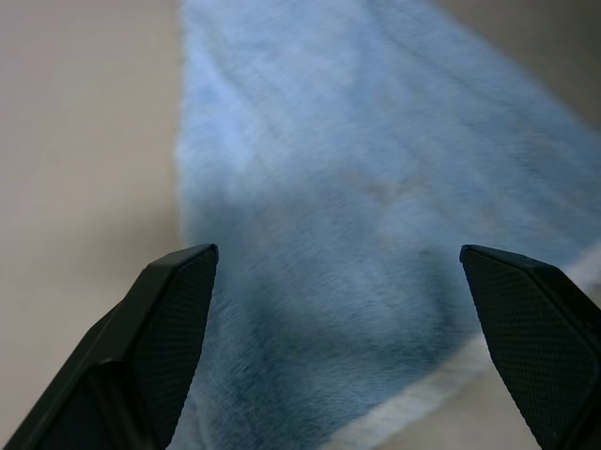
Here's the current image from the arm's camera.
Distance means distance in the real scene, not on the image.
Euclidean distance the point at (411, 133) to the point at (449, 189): 3 cm.
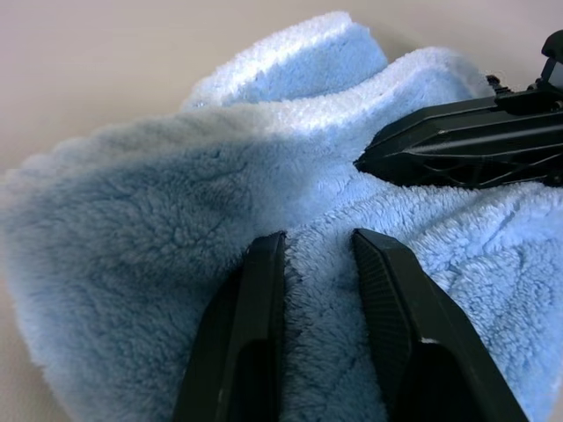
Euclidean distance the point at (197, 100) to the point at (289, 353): 7 cm.
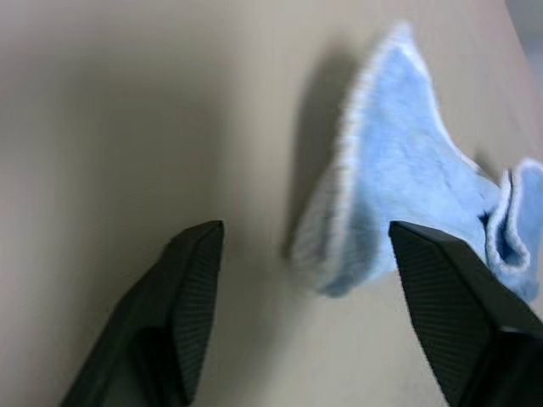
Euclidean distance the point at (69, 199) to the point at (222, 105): 5 cm.
